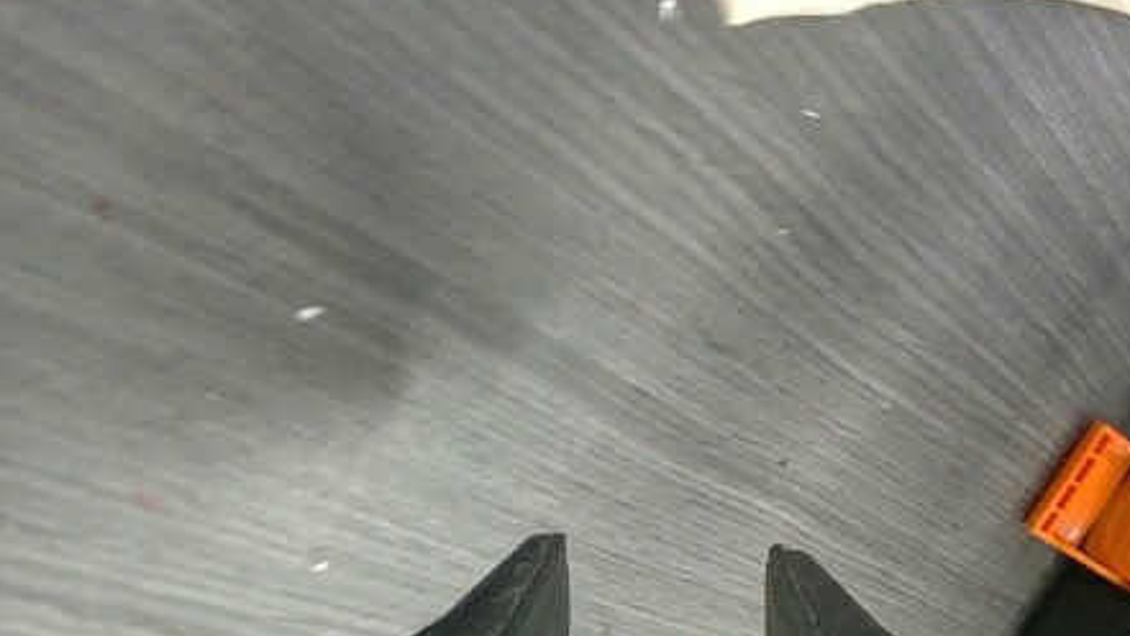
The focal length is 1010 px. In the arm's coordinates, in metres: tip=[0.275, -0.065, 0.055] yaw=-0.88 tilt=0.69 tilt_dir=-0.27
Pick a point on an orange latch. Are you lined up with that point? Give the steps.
Orange latch: pixel (1113, 503)
Spot straight below the gripper: (527, 438)
Gap right in the image ≈ 0.182 m
Gap up in the image ≈ -0.071 m
Image right, in the arm's axes = (cos(yaw), sin(yaw)) = (cos(-0.88), sin(-0.88)) = (0.637, -0.771)
Image up, in the arm's axes = (-sin(yaw), cos(yaw)) = (0.771, 0.637)
Move = gap right * image right + gap up * image up = 0.182 * (0.637, -0.771) + (-0.071) * (0.771, 0.637) = (0.061, -0.186) m
Target = tip + move = (0.275, -0.065) + (0.061, -0.186) = (0.336, -0.251) m
Distance to move = sqrt(0.061^2 + (-0.186)^2) = 0.196 m
Lined up (within 0.02 m)? 0.196 >= 0.02, so no
